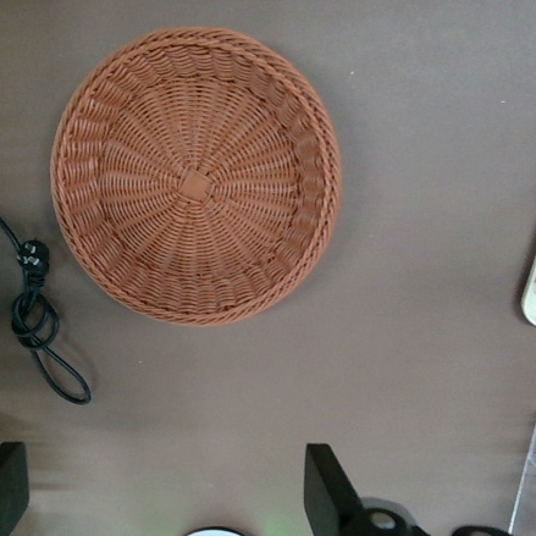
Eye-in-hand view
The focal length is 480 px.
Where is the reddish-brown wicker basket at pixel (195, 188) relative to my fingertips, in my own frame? 5 mm right; 112 mm up; 371 mm forward
